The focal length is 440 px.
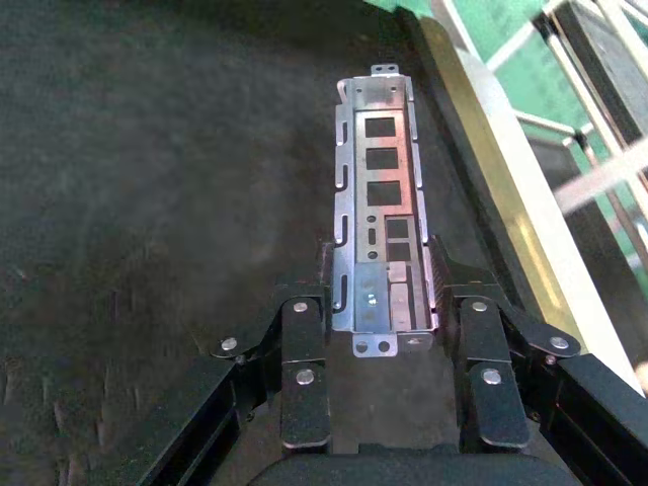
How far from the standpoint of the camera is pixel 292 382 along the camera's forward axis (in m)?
0.096

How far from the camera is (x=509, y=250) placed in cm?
31.3

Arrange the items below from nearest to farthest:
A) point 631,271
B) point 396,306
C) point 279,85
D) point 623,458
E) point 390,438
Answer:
point 623,458, point 396,306, point 390,438, point 279,85, point 631,271

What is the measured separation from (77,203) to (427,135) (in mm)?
245

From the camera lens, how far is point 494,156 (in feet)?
1.203

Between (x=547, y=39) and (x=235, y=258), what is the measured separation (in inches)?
45.24

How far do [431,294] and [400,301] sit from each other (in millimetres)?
11

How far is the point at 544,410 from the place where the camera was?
0.344 ft

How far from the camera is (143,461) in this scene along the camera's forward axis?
0.261 feet

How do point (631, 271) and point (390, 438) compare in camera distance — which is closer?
point (390, 438)

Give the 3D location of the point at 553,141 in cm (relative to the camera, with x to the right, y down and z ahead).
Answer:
(87.4, -38.9, 161.9)

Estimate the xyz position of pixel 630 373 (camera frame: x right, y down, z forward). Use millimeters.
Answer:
(306, 130, 415)

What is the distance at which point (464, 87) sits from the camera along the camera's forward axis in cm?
39.4

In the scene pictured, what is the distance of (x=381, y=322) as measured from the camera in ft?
0.486

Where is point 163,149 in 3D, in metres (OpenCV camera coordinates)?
(-0.077, -0.045, 0.220)

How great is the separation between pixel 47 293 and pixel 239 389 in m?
0.103

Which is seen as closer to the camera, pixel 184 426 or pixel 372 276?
pixel 184 426

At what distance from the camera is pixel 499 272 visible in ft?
0.996

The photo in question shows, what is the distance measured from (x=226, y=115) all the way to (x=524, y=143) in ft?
1.327

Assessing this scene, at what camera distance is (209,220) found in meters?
0.215

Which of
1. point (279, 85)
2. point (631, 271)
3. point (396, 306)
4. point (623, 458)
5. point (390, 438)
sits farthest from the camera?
point (631, 271)

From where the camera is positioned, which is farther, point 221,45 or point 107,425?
point 221,45

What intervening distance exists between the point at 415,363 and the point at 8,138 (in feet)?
0.697
